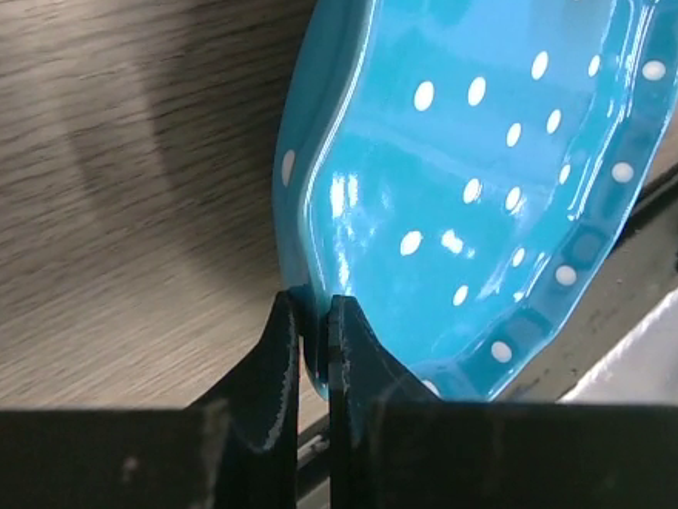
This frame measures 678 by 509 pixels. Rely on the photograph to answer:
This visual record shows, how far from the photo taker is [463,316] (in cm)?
24.5

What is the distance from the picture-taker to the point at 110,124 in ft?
0.44

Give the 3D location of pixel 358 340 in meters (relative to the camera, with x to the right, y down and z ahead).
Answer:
(0.003, 0.015, 0.108)

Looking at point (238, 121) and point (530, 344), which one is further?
point (530, 344)

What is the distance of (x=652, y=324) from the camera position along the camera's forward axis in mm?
515

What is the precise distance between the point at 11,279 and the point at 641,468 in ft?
0.44

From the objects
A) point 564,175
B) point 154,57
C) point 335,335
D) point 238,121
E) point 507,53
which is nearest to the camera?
point 335,335

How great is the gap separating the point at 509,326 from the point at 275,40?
15.9cm

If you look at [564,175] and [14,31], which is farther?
[564,175]

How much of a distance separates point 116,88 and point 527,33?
13.5 cm

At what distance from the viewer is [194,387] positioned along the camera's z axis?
0.620ft

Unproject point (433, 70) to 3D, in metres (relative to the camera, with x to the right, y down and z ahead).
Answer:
(0.028, -0.055, 0.178)

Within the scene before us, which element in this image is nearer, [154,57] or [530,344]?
[154,57]

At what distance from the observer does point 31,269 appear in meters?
0.14

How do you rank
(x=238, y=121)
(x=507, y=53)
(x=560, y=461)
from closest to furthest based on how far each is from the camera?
(x=560, y=461), (x=238, y=121), (x=507, y=53)

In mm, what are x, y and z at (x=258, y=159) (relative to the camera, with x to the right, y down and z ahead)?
(-22, -26, 166)

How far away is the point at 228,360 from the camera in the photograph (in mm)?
194

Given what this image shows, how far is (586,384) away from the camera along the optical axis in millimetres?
456

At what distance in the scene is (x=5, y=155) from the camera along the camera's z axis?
0.400 ft

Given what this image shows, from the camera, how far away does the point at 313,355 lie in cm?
10.1

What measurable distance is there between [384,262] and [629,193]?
0.12 meters

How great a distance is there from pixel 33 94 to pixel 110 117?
17 mm

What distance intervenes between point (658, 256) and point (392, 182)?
33.8 centimetres
